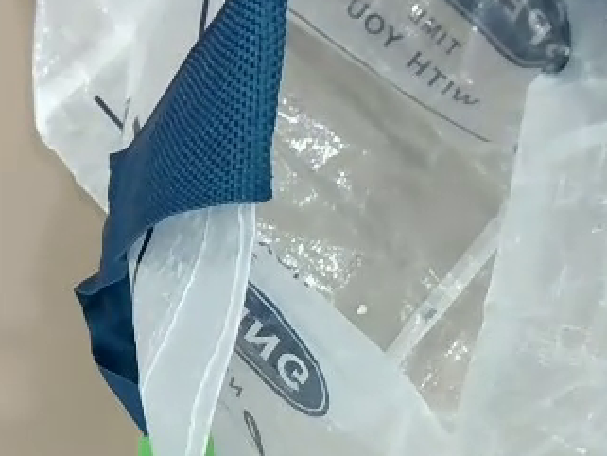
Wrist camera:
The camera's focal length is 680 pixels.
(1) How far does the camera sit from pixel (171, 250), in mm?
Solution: Estimated at 127 millimeters.
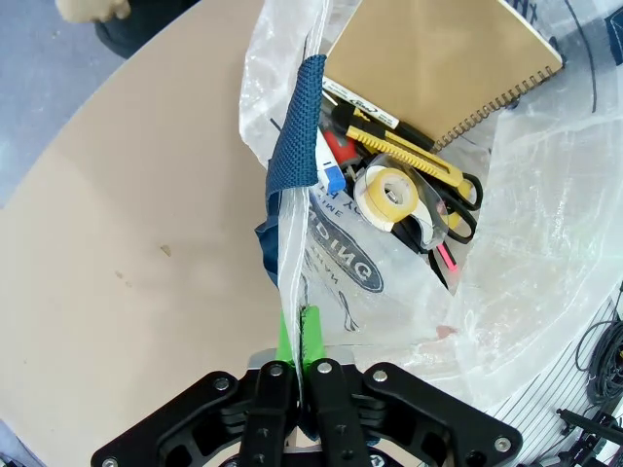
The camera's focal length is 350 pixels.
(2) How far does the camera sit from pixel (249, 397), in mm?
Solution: Estimated at 101 millimeters.
